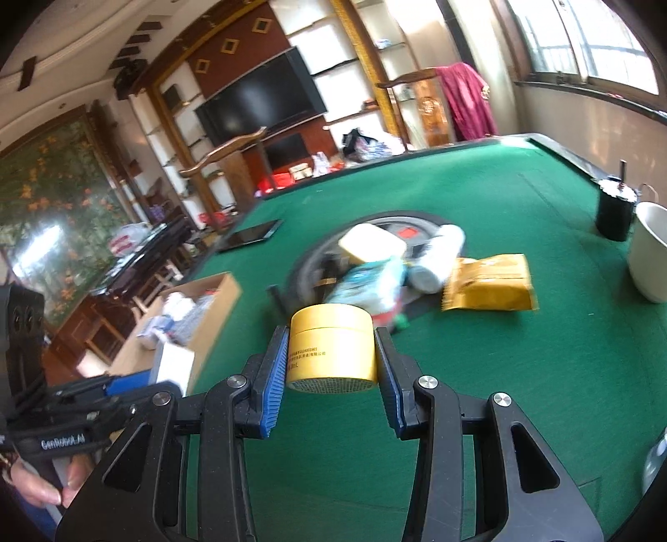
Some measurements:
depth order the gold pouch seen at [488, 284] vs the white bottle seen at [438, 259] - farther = the white bottle
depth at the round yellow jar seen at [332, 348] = 0.096 meters
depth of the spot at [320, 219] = 0.464 meters
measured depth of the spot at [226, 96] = 1.832 meters
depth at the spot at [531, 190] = 0.282 meters
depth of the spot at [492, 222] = 0.268 meters
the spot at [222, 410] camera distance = 0.062 meters
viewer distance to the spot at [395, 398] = 0.073 meters
